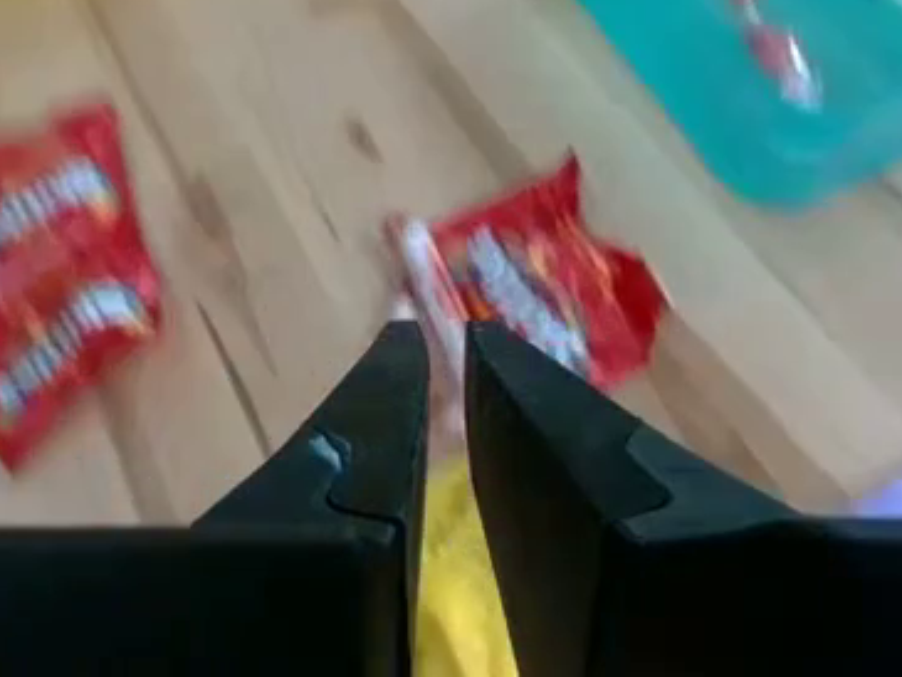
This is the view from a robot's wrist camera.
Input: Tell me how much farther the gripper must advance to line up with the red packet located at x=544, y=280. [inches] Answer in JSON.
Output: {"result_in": 5.7}
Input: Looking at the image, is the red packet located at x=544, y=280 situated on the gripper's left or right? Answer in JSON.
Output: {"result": "right"}
